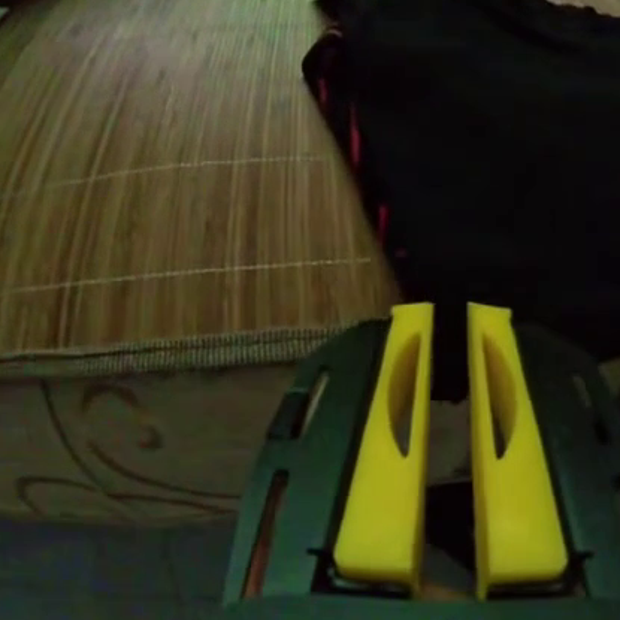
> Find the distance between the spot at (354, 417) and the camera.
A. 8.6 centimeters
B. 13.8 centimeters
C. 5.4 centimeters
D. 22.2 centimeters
A.
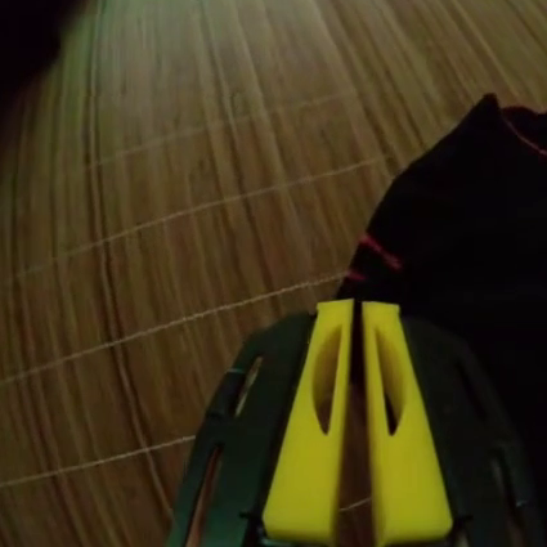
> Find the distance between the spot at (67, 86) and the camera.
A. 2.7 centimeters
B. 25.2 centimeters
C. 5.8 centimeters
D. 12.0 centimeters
B.
